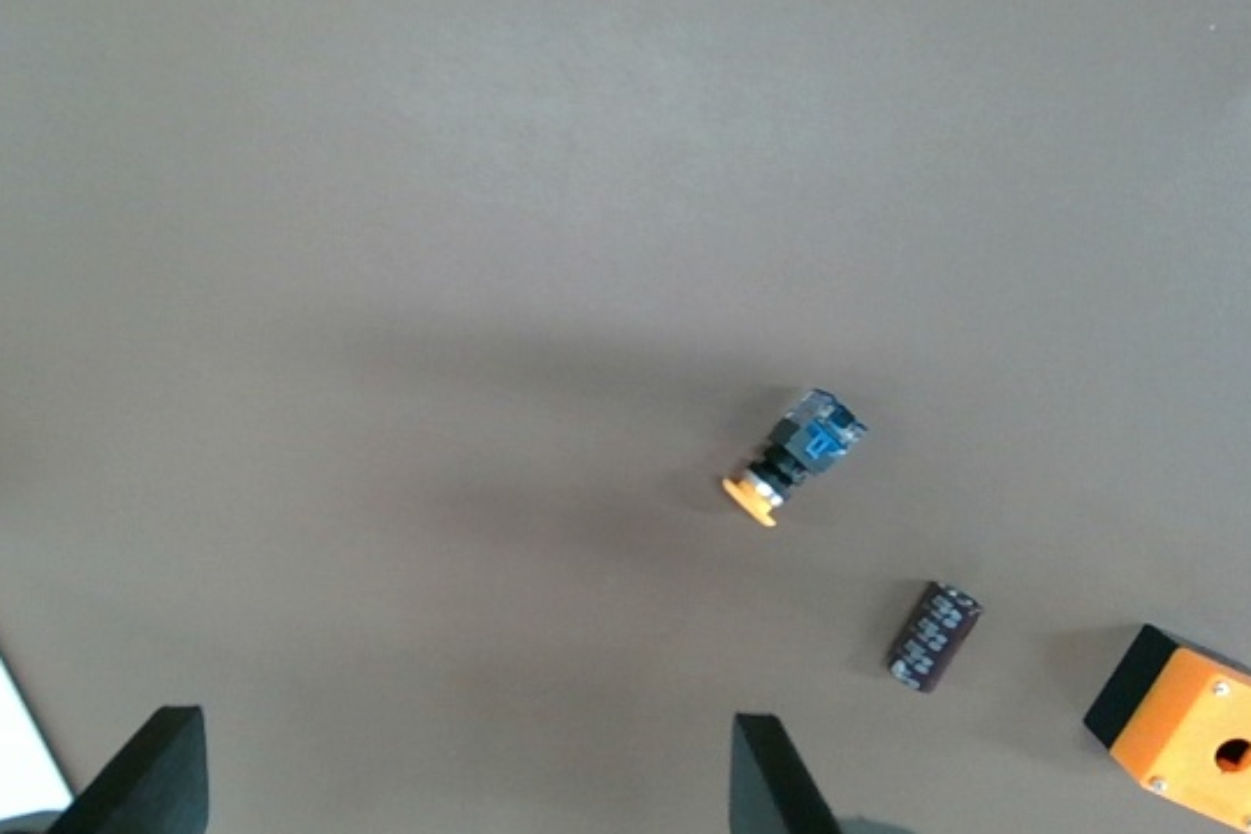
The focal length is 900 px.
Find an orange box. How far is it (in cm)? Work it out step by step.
Location: (1187, 726)
Edge pixels: (1163, 798), (1227, 659)
Span in pixels = √((1227 - 1163)² + (798 - 659)²) = 153 px
Actual span ≈ 8.6 cm
Depth = focal length × actual span / span in pixels = 900 × 8.6 / 153 = 50.6 cm
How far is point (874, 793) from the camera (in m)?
0.576
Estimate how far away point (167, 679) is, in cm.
59.8
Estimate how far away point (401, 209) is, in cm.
51.8
